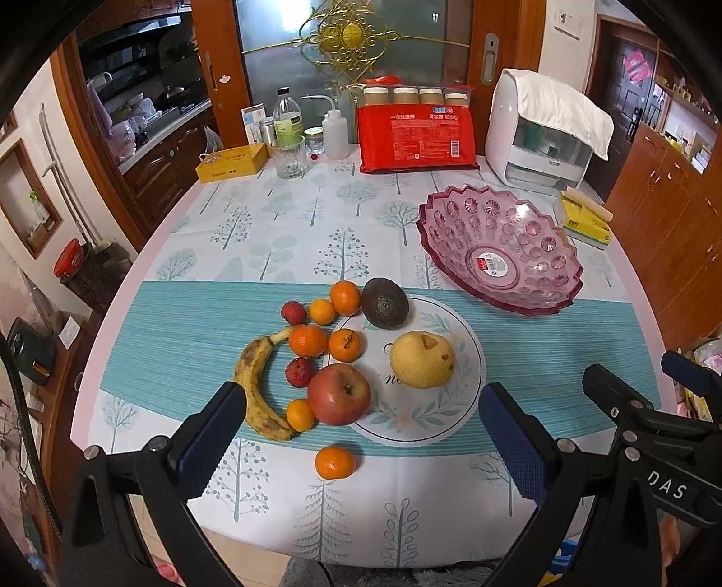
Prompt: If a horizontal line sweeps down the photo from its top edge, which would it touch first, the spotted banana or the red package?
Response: the red package

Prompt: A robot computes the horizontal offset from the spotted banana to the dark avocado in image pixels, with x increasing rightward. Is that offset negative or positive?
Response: positive

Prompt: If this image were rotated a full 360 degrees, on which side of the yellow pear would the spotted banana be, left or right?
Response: left

